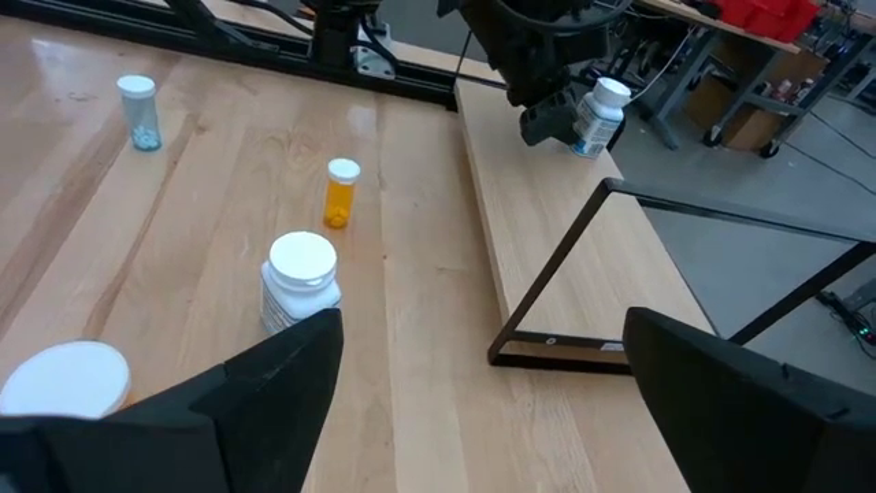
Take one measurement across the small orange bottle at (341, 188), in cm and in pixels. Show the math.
Real size ≈ 6.4 cm
Endpoints: (337, 228), (345, 158)
Size in the image = √((345 - 337)² + (228 - 158)²) = 70 px
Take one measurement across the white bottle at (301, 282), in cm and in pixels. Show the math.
Real size ≈ 4.4 cm
Endpoints: (263, 282), (336, 282)
Size in the image = 336 - 263 = 73 px
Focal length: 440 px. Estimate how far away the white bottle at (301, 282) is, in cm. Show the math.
Depth = focal length × real size / size in the image = 440 × 4.4 / 73 = 26.5 cm
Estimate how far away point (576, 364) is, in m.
0.369
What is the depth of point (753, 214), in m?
0.251
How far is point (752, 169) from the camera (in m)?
3.114
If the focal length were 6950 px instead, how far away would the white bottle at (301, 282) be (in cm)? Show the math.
Depth = focal length × real size / size in the image = 6950 × 4.4 / 73 = 418.9 cm
